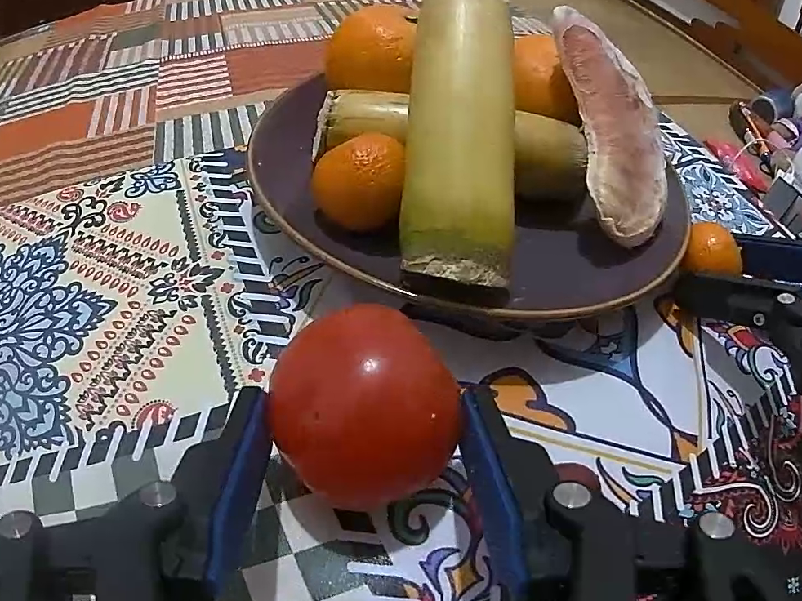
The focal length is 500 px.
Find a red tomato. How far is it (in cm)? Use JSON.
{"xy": [364, 417], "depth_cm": 10.1}
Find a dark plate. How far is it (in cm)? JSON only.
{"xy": [568, 270], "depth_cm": 17.5}
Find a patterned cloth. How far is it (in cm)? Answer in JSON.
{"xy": [42, 351], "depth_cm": 15.7}
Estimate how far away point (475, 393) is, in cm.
11.3
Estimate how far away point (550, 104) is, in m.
0.204
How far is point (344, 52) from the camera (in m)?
0.211
